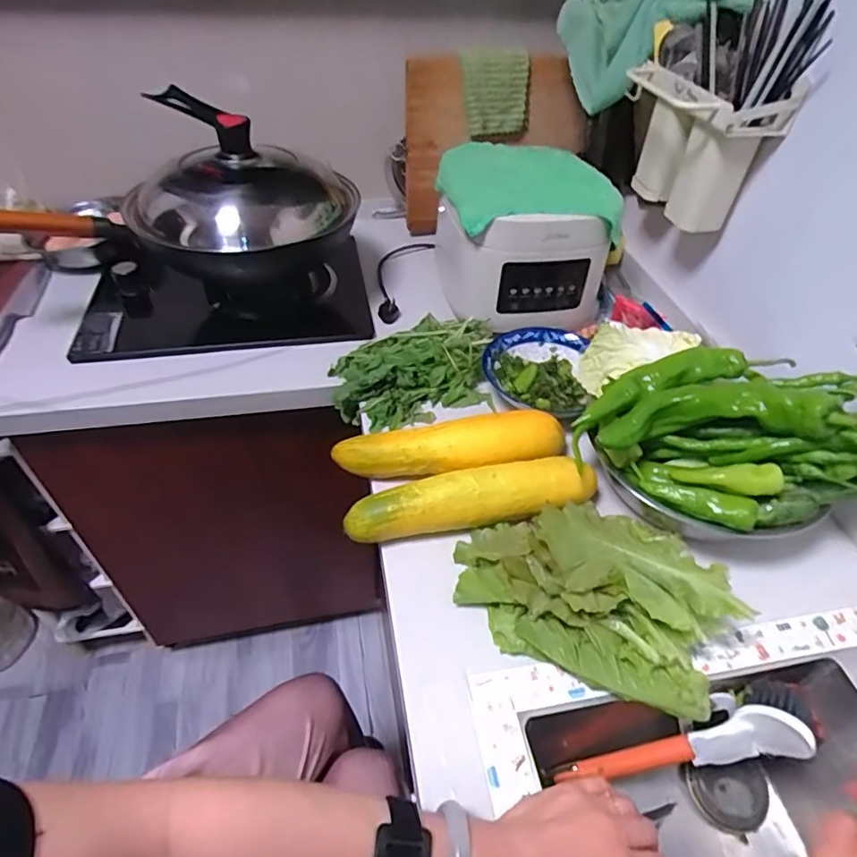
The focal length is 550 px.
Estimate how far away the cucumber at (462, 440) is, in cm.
62.1
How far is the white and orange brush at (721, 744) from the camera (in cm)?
52.4
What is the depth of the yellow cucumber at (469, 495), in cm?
58.0
